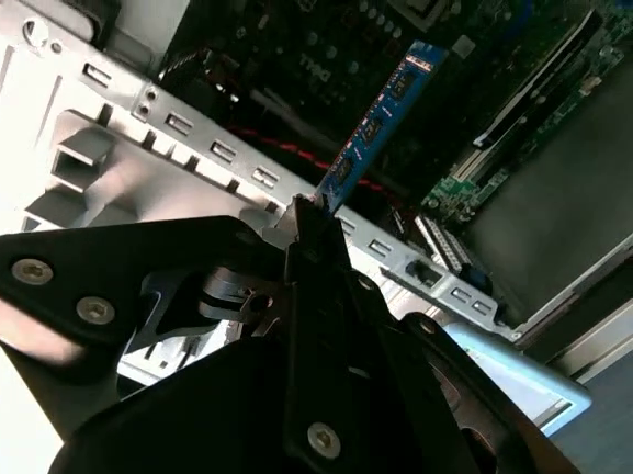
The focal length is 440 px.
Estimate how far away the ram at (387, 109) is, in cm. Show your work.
Real size ~ 6.1 cm
Edge pixels: (327, 198), (432, 45)
Apparent size = sqrt((432 - 327)**2 + (198 - 45)**2) = 186 px
Distance from the camera = focal length * real size / apparent size = 440 * 6.1 / 186 = 14.4 cm
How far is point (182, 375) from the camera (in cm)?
7.4
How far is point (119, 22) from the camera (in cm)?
18.0
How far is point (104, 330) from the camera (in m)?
0.074
